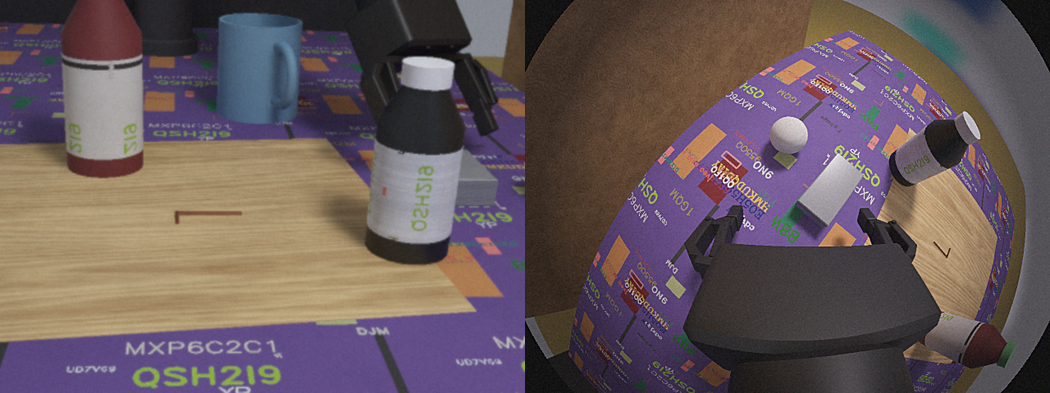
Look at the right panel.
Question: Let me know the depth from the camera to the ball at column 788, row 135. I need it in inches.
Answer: The ball at column 788, row 135 sits about 6.4 inches away.

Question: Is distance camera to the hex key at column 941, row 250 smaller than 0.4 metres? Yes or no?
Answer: yes

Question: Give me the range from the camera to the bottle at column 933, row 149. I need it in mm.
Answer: Maybe 133 millimetres.

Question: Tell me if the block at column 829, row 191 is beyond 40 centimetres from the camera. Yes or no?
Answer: no

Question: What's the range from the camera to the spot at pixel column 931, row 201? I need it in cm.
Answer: It's roughly 20.6 centimetres from the lens.

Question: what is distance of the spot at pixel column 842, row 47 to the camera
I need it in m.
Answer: It's roughly 0.272 metres from the lens.

